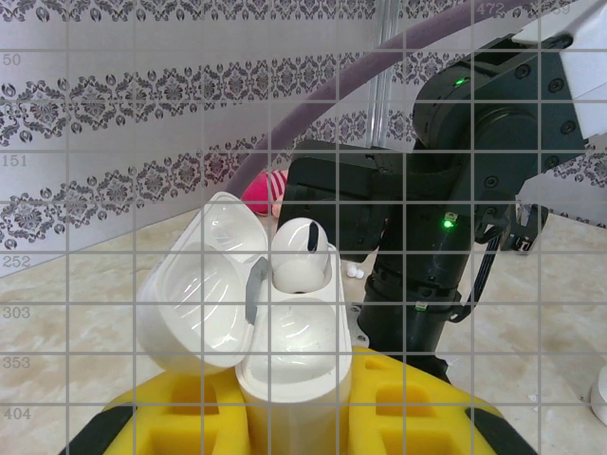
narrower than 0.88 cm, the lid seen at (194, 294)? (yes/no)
No.

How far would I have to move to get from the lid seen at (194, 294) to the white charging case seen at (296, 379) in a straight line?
Roughly 2.5 cm.

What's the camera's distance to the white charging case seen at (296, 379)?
Looks like 6.8 cm.

